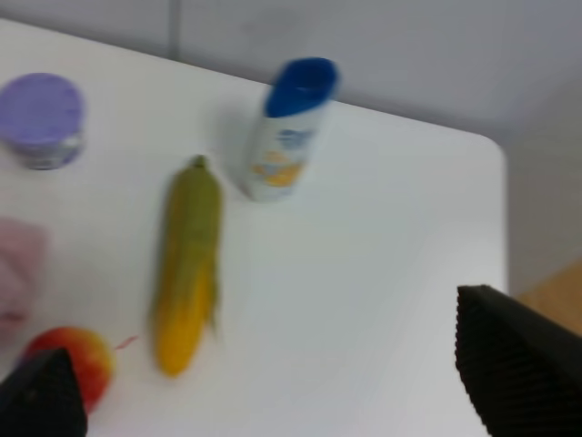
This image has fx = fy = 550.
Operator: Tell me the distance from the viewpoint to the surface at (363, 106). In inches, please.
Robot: around 24.1 in
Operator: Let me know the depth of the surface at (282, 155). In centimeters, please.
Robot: around 43.6 cm
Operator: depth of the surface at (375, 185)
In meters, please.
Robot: around 0.551 m
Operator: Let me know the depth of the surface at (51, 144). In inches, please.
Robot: around 17.2 in
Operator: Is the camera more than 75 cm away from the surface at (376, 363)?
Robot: no
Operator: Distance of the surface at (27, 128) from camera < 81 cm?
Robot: yes
